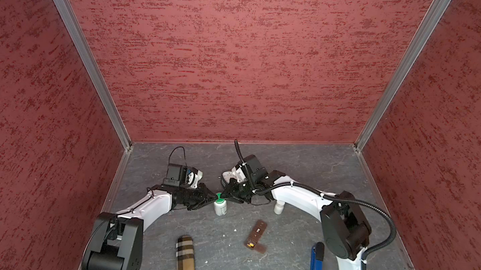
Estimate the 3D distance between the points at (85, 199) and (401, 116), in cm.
128.7
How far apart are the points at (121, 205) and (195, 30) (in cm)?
74.3
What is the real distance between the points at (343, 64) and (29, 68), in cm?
103.3
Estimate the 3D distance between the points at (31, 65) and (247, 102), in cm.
74.0
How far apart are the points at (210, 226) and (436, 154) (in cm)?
82.3
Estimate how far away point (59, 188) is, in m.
0.795
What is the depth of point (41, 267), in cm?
71.9
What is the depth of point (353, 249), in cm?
53.5
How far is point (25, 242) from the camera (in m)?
0.666
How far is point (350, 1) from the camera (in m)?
0.773
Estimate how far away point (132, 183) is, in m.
1.089
